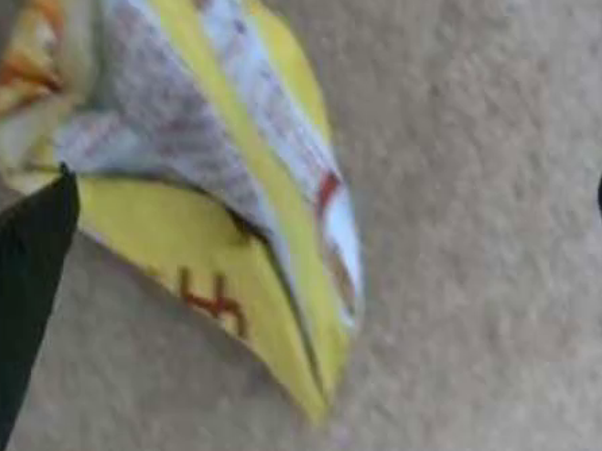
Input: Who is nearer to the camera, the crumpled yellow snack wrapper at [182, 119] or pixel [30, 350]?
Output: Pixel [30, 350], by the look of it.
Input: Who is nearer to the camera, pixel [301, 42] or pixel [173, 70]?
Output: Pixel [173, 70], by the look of it.
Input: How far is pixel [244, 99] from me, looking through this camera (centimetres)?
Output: Around 13.6 centimetres.
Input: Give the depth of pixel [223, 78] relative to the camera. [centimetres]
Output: About 13.2 centimetres from the camera.
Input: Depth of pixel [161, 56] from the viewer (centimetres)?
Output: Pixel [161, 56] sits about 12.3 centimetres away.
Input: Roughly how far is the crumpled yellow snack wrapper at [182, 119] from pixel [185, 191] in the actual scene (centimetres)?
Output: The distance is about 1.2 centimetres.
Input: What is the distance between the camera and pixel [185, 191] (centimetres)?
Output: Roughly 13.5 centimetres.
